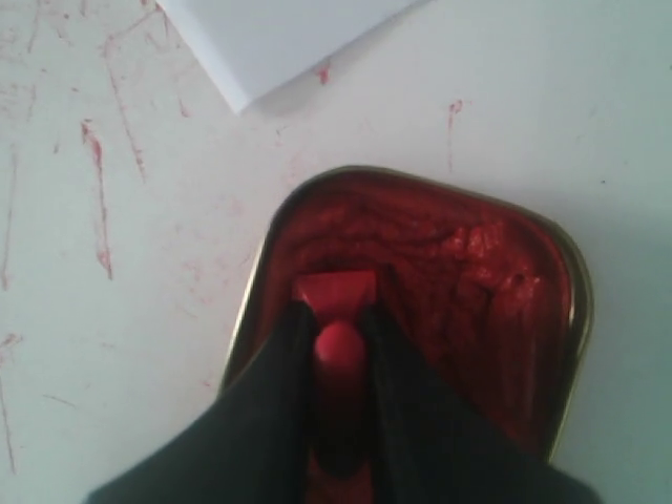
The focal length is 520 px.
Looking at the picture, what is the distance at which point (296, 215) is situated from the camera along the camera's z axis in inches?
5.39

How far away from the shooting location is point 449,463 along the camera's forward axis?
0.065 meters

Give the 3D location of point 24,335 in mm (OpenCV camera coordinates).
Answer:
(-92, 31, 155)

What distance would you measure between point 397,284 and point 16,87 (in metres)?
0.126

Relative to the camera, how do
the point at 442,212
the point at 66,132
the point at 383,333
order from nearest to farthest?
the point at 383,333 < the point at 442,212 < the point at 66,132

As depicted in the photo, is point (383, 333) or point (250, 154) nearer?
point (383, 333)

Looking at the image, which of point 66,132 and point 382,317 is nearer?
point 382,317

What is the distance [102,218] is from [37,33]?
0.193 ft

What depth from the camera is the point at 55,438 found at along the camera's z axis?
15.4 cm

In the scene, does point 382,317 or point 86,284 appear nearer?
point 382,317

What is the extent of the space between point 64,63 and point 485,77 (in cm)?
12.5

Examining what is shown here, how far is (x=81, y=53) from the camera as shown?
155mm

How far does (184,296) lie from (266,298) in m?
0.030

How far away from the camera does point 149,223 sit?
154 mm

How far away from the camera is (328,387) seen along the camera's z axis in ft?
0.334

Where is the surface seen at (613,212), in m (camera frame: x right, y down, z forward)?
(0.082, -0.005, 0.153)

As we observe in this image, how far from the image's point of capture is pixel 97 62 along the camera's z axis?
155 mm

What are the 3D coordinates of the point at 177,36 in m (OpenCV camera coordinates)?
(-0.046, -0.058, 0.155)

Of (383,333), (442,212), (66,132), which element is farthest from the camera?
(66,132)

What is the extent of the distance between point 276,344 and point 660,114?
0.440ft

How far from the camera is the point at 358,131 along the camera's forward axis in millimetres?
153

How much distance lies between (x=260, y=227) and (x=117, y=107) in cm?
5.6

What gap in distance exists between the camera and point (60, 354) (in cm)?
15.4
